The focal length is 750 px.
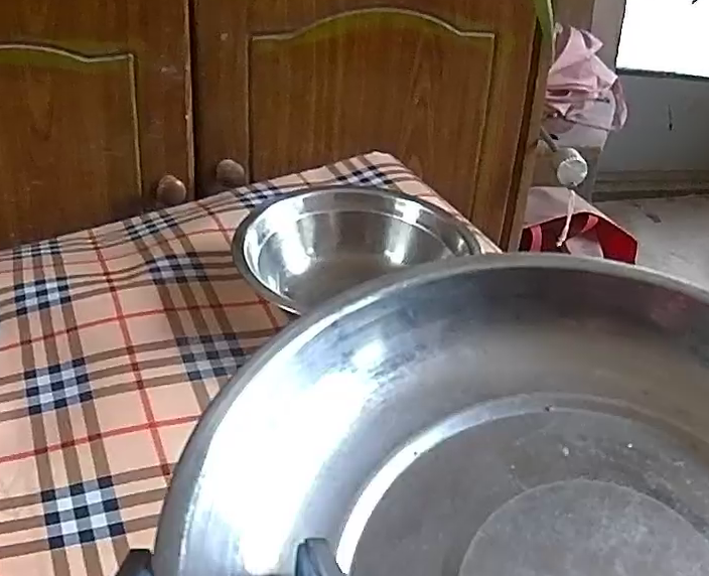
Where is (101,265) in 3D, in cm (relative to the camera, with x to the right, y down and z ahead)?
(-19.8, -2.1, 57.0)

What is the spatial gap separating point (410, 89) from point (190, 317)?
0.391 meters

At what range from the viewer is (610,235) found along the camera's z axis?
1224 millimetres

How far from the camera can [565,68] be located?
3.340 feet

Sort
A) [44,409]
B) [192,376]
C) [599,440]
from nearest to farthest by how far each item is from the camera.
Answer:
[599,440] < [44,409] < [192,376]

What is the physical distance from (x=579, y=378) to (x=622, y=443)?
0.023 metres

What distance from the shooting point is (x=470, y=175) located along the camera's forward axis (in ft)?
2.839

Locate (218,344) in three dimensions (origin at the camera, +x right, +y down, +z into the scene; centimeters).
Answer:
(-9.0, 3.7, 49.1)

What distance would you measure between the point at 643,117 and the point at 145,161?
60.13 inches

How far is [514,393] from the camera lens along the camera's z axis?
0.696 ft

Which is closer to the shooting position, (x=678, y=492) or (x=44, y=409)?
(x=678, y=492)

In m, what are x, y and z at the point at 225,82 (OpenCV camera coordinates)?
(-0.118, -0.199, 0.695)

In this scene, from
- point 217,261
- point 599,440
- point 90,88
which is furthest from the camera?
point 90,88

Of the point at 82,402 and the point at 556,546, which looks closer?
the point at 556,546

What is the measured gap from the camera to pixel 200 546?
14.4 centimetres

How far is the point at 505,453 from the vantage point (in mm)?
200

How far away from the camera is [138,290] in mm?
524

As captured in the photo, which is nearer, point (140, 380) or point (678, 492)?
point (678, 492)

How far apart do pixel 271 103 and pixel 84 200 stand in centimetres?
20.7

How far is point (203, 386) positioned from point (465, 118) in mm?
493

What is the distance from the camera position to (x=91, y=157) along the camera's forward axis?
2.227ft

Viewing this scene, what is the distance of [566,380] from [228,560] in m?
0.115

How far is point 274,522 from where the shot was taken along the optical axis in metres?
0.168
